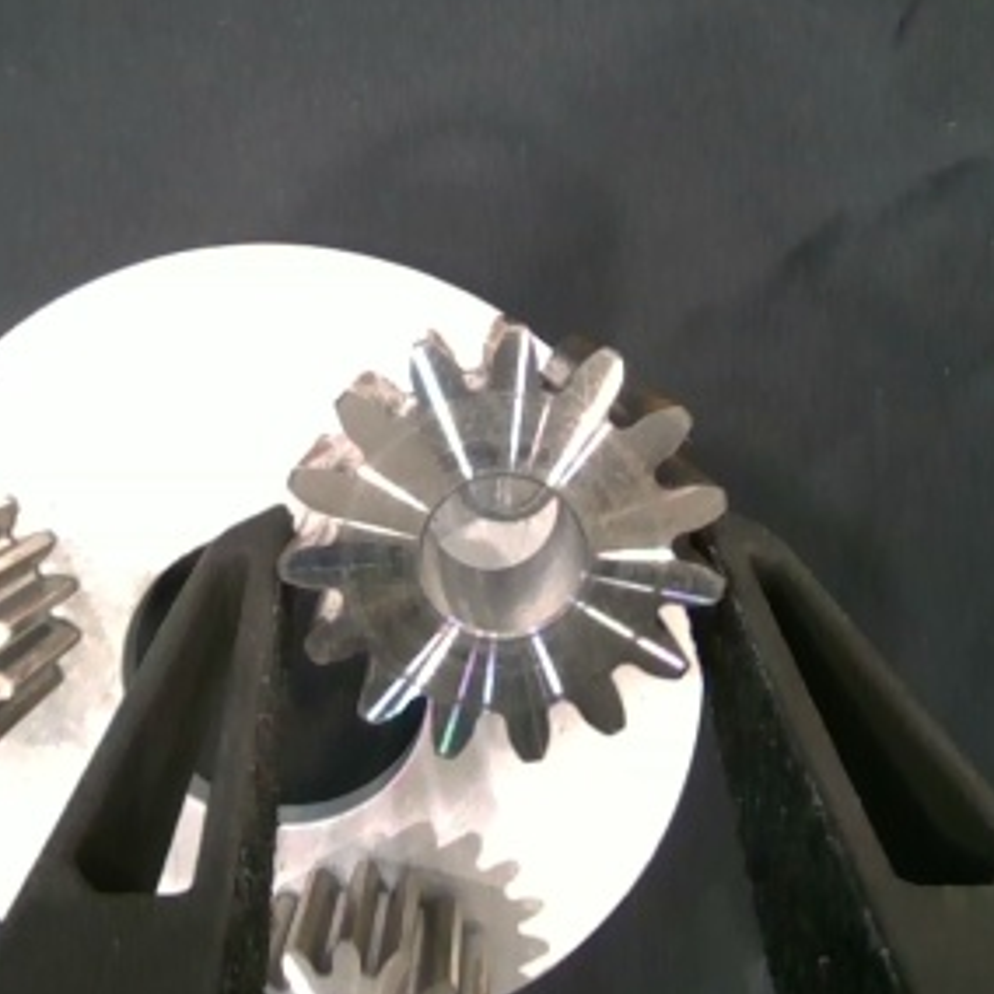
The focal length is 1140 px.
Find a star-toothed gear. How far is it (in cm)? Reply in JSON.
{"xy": [495, 523], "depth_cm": 10.6}
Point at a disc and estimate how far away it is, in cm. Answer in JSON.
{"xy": [138, 414], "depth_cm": 17.7}
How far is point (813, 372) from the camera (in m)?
0.171
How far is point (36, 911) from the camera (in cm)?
7.5
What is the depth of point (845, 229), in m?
0.166
